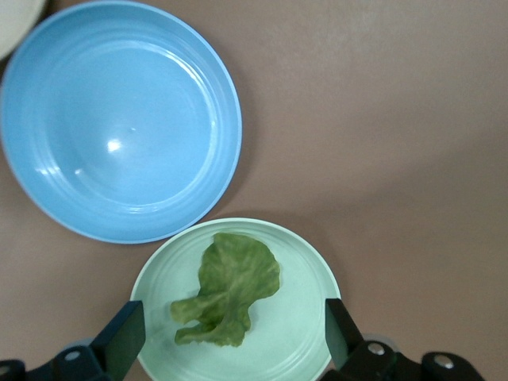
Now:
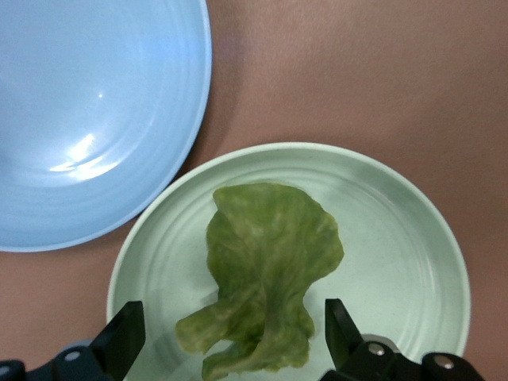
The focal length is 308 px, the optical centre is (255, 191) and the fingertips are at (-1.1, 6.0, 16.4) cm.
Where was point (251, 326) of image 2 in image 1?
[214, 316]
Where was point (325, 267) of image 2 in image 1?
[266, 293]
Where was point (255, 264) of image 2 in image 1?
[227, 282]
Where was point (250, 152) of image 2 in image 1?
[240, 220]
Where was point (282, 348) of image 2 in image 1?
[229, 332]
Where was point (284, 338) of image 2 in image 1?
[232, 327]
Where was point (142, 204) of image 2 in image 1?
[174, 232]
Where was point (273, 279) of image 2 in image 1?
[235, 292]
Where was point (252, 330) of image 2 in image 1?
[213, 318]
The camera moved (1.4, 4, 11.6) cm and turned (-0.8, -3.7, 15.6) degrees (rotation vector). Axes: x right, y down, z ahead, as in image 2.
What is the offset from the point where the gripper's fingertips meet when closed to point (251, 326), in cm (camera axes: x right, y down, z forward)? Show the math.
Match in image 1: (214, 316)
Lens distortion: small
With the camera's turn undone = (214, 316) rotated by (0.8, 3.7, -15.6) degrees = (268, 314)
Disparity in x = 268 - 251 = 17 px
Pixels from centre = 268 - 255 = 13 px
Depth = (focal length * move right - pixels from centre * move ahead) / disparity = (308 * 1.4 - 13 * 11.6) / 17 = (431.2 - 150.8) / 17 = 280.4 / 17 = 16.5 cm
Right of the camera = (x - centre x) * depth / focal length = (251 - 255) * 16.5 / 308 = -0.2 cm
Down from the camera = (y - centre y) * depth / focal length = (326 - 191) * 16.5 / 308 = 7.2 cm
Offset = (right, down, depth) - fingertips = (-0.2, 7.2, 16.5) - (-1.1, 6.0, 16.4) = (0.9, 1.2, 0.1) cm
Would the fingertips close on that exact spot? maybe
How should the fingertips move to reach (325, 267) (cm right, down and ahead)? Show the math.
Match in image 1: (266, 293)
Lens distortion: small
With the camera's turn undone = (266, 293) rotated by (0.8, 3.7, -15.6) degrees = (312, 280)
Disparity in x = 312 - 325 = -13 px
Pixels from centre = 312 - 255 = 57 px
Depth = (focal length * move right - pixels from centre * move ahead) / disparity = (308 * 1.4 - 57 * 11.6) / (-13) = (431.2 - 661.2) / (-13) = -230 / (-13) = 17.7 cm
Right of the camera = (x - centre x) * depth / focal length = (325 - 255) * 17.7 / 308 = 4.0 cm
Down from the camera = (y - centre y) * depth / focal length = (267 - 191) * 17.7 / 308 = 4.4 cm
Offset = (right, down, depth) - fingertips = (4.0, 4.4, 17.7) - (-1.1, 6.0, 16.4) = (5.1, -1.6, 1.3) cm
Would the fingertips close on that exact spot? no
